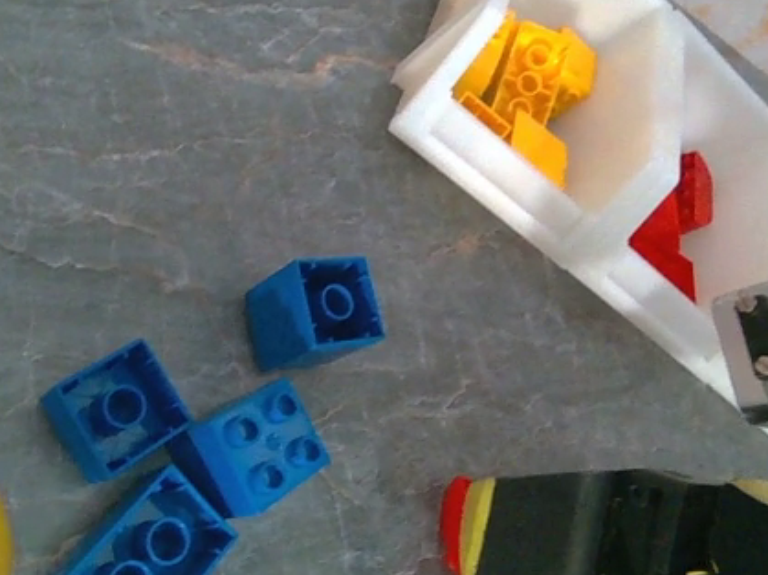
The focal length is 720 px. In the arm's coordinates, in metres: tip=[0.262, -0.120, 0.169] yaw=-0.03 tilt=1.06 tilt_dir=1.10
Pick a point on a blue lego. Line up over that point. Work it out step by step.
Blue lego: at (138, 568)
Spot straight below the gripper: (47, 565)
Error right in the picture ≈ 0.024 m
Error up in the picture ≈ 0.000 m
Picture right, in the arm's axes = (cos(yaw), sin(yaw)) = (cos(-0.03), sin(-0.03)) = (1.000, -0.030)
Picture up, in the arm's axes = (-sin(yaw), cos(yaw)) = (0.030, 1.000)
Move = error right * picture right + error up * picture up = 0.024 * (1.000, -0.030) + 0.000 * (0.030, 1.000) = (0.024, -0.001) m
Target = tip + move = (0.262, -0.120) + (0.024, -0.001) = (0.286, -0.121) m
Distance to move = sqrt(0.024^2 + (-0.001)^2) = 0.024 m
Lined up already (within 0.02 m)? 0.024 >= 0.02, so no
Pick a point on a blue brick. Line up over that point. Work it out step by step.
Blue brick: at (118, 409)
Spot straight below the gripper: (47, 565)
Error right in the picture ≈ 0.013 m
Error up in the picture ≈ 0.045 m
Picture right, in the arm's axes = (cos(yaw), sin(yaw)) = (cos(-0.03), sin(-0.03)) = (1.000, -0.030)
Picture up, in the arm's axes = (-sin(yaw), cos(yaw)) = (0.030, 1.000)
Move = error right * picture right + error up * picture up = 0.013 * (1.000, -0.030) + 0.045 * (0.030, 1.000) = (0.014, 0.045) m
Target = tip + move = (0.262, -0.120) + (0.014, 0.045) = (0.276, -0.075) m
Distance to move = sqrt(0.014^2 + 0.045^2) = 0.047 m
Lined up already (within 0.02 m)? 0.047 >= 0.02, so no
